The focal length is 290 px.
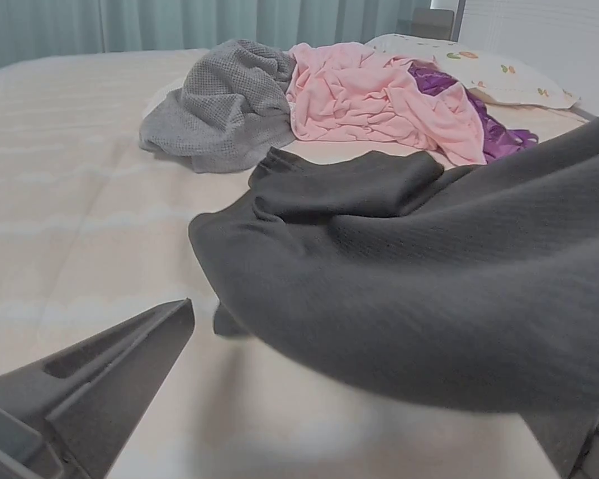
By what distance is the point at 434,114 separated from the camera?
0.961 feet

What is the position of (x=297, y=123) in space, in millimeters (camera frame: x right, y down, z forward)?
(-4, -130, 308)

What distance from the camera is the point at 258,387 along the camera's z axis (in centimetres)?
12.8

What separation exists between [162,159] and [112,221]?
0.094m

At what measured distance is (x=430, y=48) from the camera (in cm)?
60.5

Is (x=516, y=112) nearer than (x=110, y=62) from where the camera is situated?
Yes

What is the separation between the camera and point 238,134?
0.821 feet

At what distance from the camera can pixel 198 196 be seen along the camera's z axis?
22.8 cm

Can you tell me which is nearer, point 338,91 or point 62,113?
point 338,91

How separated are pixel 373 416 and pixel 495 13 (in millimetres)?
1235

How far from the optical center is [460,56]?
521mm

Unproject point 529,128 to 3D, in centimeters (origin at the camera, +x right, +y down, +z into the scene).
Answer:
(43.7, -18.7, 41.9)

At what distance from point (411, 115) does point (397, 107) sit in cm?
2.0

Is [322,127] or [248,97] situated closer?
[248,97]

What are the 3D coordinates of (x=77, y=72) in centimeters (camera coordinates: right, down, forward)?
(-61.6, -40.3, 58.8)

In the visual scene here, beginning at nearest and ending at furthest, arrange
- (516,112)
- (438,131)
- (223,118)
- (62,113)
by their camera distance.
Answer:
(223,118), (438,131), (62,113), (516,112)

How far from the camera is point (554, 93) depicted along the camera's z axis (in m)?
0.519

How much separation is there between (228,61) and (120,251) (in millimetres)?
199

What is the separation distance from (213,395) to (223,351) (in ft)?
0.072

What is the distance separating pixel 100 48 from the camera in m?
1.075

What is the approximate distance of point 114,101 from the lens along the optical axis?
39.7 centimetres

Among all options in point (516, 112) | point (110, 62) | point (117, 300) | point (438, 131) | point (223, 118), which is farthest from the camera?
point (110, 62)

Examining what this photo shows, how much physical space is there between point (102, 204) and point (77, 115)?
0.867 feet
